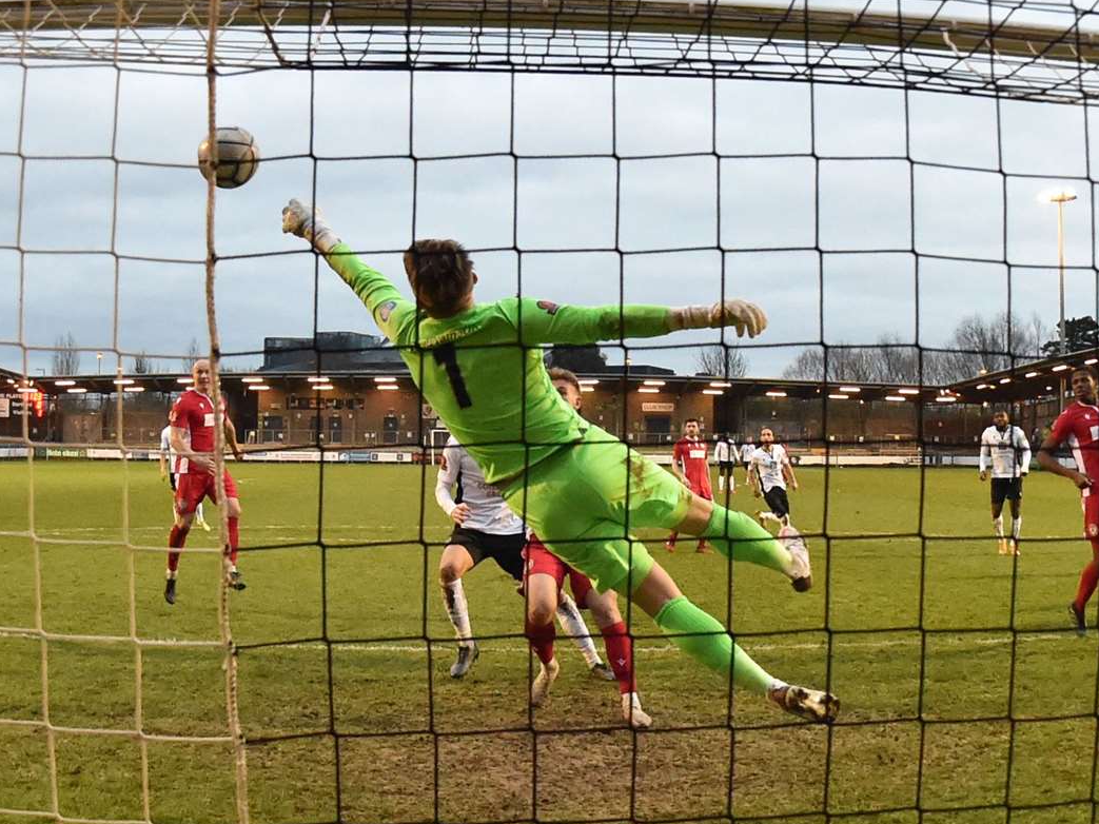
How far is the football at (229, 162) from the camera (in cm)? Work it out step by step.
Edges: (229, 126), (229, 190)
Real size ≈ 17.9 cm
Apparent size = 190 - 126 = 64 px
Focal length ≈ 1170 px
Depth = focal length * real size / apparent size = 1170 * 17.9 / 64 = 327.2 cm
